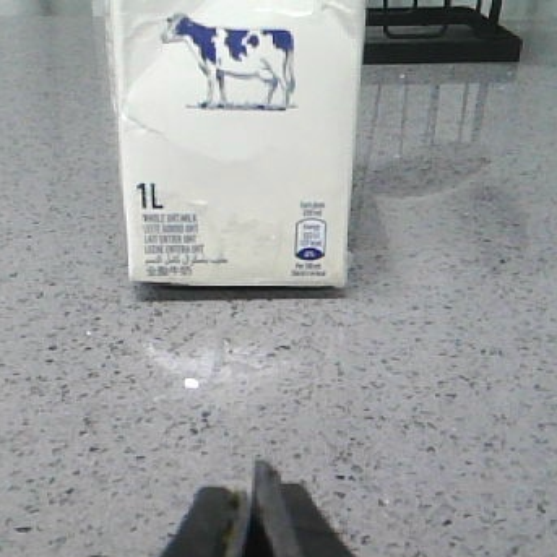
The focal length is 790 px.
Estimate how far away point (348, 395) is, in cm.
23.0
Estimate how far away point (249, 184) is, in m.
0.25
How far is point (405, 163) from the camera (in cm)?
39.4
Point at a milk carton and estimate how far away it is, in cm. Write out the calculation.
Pixel: (234, 90)
Edges: (120, 142), (353, 142)
Span in pixels = 353 - 120 = 233 px
Physical span ≈ 7.2 cm
Depth = focal length * physical span / span in pixels = 790 * 7.2 / 233 = 24.4 cm
